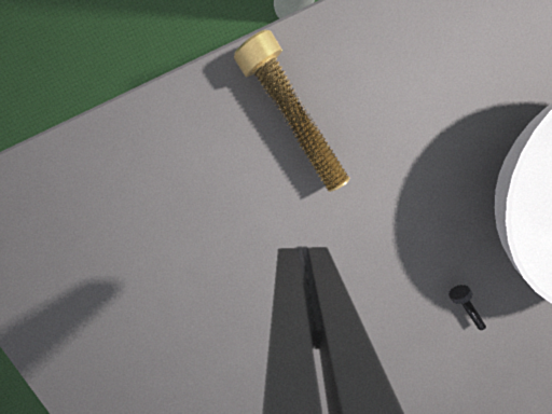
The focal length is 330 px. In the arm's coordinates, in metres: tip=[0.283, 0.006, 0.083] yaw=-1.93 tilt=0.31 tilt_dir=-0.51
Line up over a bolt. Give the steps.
Bolt: pixel (276, 84)
Where the gripper would land: (280, 202)
Offset right in the image ~ -0.002 m
Offset up in the image ~ 0.070 m
Image right, in the arm's axes = (cos(yaw), sin(yaw)) = (cos(-1.93), sin(-1.93)) = (-0.352, -0.936)
Image up, in the arm's axes = (-sin(yaw), cos(yaw)) = (0.936, -0.352)
Move = offset right * image right + offset up * image up = -0.002 * (-0.352, -0.936) + 0.070 * (0.936, -0.352) = (0.066, -0.023) m
Target = tip + move = (0.283, 0.006) + (0.066, -0.023) = (0.349, -0.017) m
Length of the move = sqrt(0.066**2 + (-0.023)**2) = 0.070 m
Lined up before moving (within 0.02 m)? 0.070 >= 0.02, so no
